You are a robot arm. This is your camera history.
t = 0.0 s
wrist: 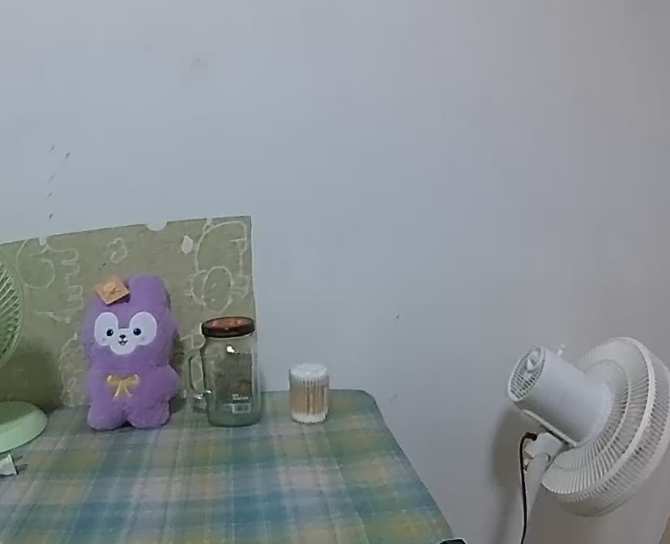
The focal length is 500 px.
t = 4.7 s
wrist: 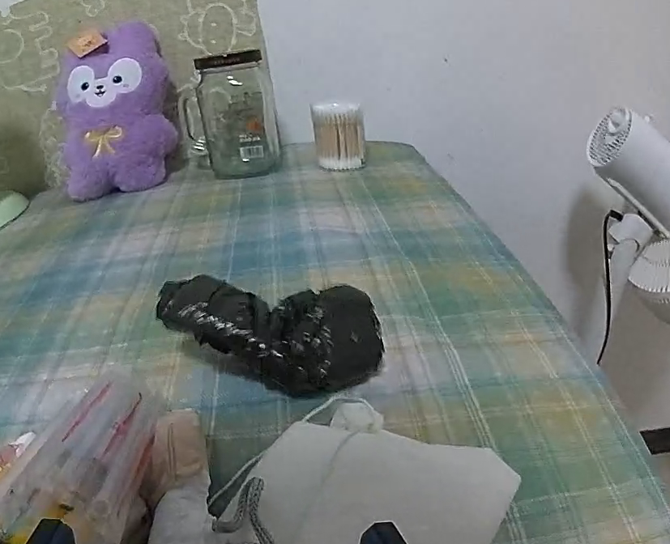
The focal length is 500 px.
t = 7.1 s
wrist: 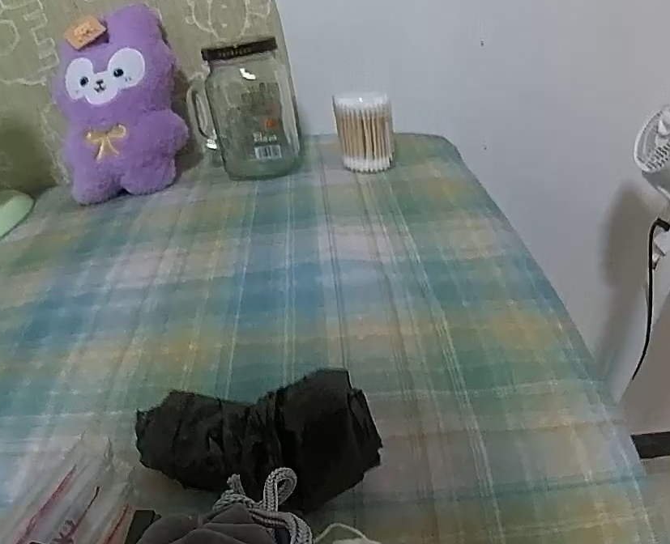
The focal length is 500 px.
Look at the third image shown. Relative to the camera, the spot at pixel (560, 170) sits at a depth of 24.3 inches.
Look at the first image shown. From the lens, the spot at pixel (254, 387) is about 25.6 inches away.
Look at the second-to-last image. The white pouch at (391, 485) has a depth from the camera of 5.4 inches.
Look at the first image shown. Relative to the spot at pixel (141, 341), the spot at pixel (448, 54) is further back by 5.1 inches.
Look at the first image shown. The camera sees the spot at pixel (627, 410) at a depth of 24.5 inches.
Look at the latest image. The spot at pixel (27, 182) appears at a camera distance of 22.7 inches.
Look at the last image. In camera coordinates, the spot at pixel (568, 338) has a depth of 10.6 inches.
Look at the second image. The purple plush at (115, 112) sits 19.7 inches from the camera.
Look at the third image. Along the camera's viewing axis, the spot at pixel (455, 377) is 9.7 inches out.
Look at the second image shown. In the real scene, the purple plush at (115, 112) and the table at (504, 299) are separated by 17.2 inches, point to point.
